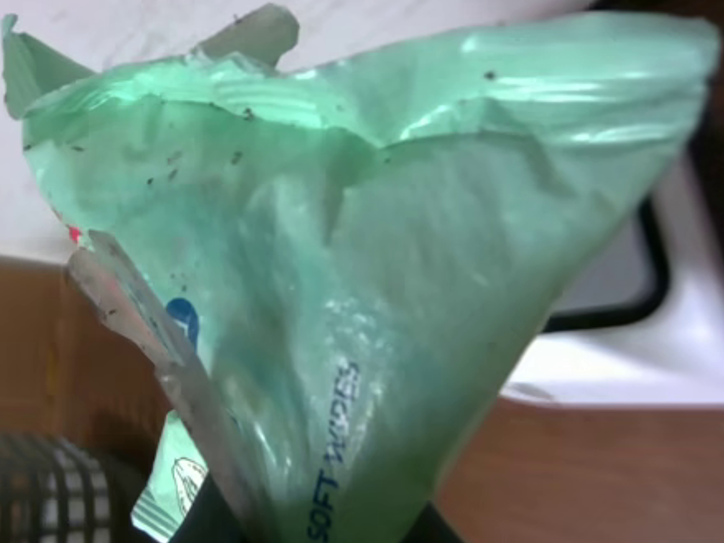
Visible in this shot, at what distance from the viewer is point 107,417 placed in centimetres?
59.8

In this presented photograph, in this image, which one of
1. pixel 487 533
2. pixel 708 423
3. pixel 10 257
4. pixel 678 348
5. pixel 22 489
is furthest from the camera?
pixel 10 257

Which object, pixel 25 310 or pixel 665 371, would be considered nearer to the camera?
pixel 665 371

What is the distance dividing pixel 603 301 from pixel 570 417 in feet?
0.296

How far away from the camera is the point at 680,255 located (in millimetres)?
152

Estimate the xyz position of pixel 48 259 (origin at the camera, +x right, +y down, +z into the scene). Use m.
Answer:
(-0.505, -0.020, 0.803)

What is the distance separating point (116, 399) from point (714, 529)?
56.3 cm

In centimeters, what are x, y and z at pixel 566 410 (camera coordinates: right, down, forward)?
(8.4, 5.8, 23.3)

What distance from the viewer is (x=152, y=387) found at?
0.520m

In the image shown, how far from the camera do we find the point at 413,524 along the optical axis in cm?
6.3

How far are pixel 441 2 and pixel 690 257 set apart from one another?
0.141 meters

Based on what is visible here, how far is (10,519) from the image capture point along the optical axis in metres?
0.390

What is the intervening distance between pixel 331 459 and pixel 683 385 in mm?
144

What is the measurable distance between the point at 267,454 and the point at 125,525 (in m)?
0.486

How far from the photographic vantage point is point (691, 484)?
7.87 inches

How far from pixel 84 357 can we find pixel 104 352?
8.1 cm

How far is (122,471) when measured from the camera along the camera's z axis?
0.500 metres

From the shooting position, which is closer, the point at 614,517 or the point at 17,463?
the point at 614,517

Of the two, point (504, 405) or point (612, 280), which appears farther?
point (504, 405)

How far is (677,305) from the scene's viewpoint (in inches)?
5.96

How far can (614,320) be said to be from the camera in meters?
0.159

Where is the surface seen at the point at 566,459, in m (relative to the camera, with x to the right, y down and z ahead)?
(0.083, 0.077, 0.230)

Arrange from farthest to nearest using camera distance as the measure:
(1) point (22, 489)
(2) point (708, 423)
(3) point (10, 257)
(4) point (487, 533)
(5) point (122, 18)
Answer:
(3) point (10, 257), (1) point (22, 489), (4) point (487, 533), (5) point (122, 18), (2) point (708, 423)
